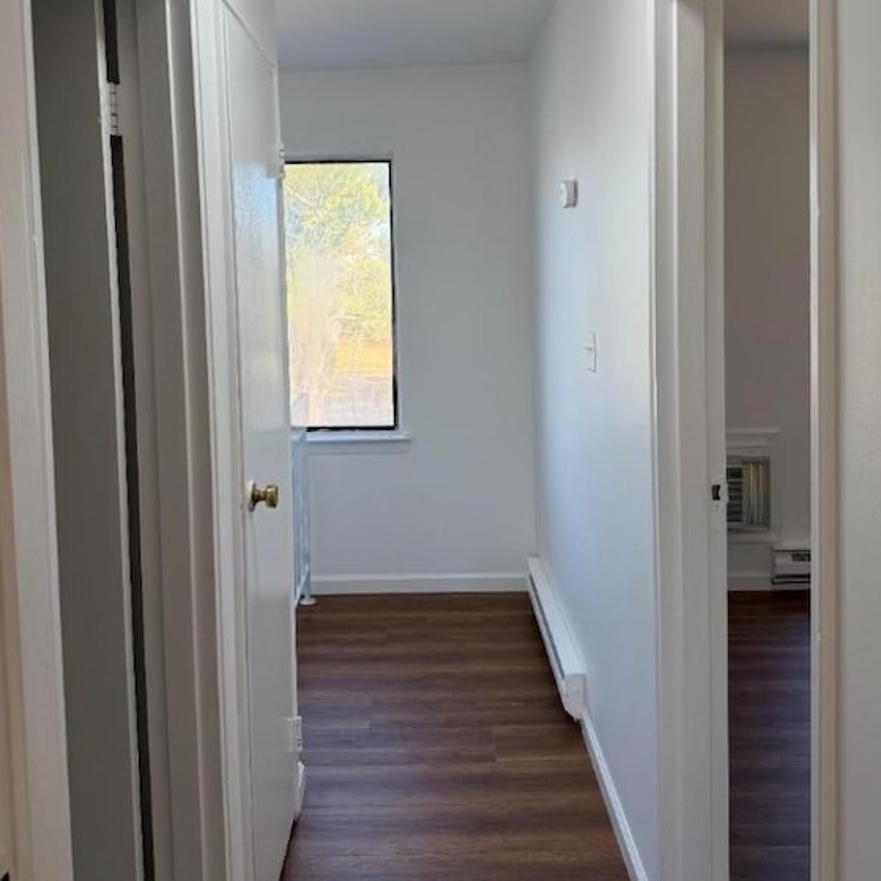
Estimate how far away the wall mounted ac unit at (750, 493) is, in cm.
414.8
